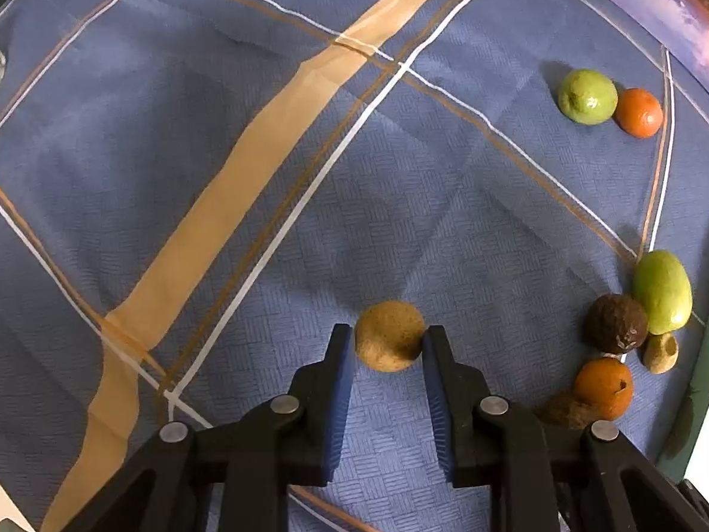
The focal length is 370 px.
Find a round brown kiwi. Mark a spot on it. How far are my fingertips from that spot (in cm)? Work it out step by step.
Where the fingertips would meet: pixel (382, 333), depth ≈ 13.1 cm
Round brown kiwi: pixel (390, 334), depth ≈ 11.9 cm
Ahead = object depth - fingertip depth = 11.9 - 13.1 = -1.2 cm
Right of the fingertips ≈ 0.3 cm
Down from the fingertips ≈ -0.2 cm
Straight-line distance = √(ahead² + right² + down²) = √((-1.2)² + 0.3² + (-0.2)²) = 1.3 cm
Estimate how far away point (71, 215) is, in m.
0.141
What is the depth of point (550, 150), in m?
0.202
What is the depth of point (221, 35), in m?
0.183
